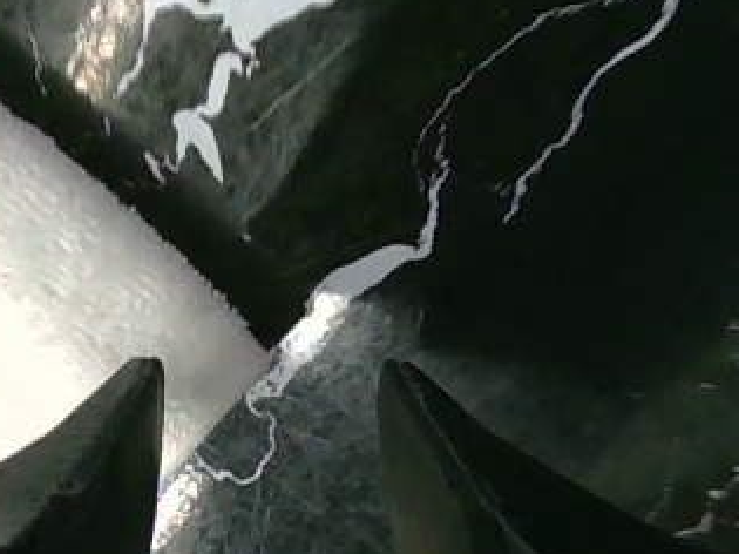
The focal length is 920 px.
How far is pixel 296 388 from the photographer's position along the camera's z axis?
17.4 cm

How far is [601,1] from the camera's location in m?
0.13

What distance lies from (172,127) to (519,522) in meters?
0.10

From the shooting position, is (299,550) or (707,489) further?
(299,550)

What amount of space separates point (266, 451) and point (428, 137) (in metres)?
0.07

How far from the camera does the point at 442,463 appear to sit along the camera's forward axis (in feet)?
0.33

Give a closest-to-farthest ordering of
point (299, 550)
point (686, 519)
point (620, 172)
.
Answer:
1. point (620, 172)
2. point (686, 519)
3. point (299, 550)

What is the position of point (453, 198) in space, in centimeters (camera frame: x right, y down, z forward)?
(1.3, -1.3, 15.0)

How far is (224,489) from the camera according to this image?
0.619 ft

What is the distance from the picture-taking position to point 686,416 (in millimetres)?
154

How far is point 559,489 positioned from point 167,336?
0.323 feet

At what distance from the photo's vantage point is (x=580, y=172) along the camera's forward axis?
14.3cm

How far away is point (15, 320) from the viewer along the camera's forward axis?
0.580 feet

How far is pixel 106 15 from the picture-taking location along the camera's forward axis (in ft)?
0.50

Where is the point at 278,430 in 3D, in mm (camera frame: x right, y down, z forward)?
(-18, 30, 179)

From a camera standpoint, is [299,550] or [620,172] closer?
[620,172]

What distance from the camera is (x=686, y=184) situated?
0.14 m

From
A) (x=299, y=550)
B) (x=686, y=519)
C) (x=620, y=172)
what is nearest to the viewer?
(x=620, y=172)

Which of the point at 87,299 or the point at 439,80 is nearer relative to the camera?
the point at 439,80

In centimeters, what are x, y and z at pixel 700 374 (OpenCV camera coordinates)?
(5.2, 1.5, 15.1)

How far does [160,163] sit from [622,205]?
0.08m

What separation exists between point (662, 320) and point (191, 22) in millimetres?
90

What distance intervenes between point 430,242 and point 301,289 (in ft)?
0.08
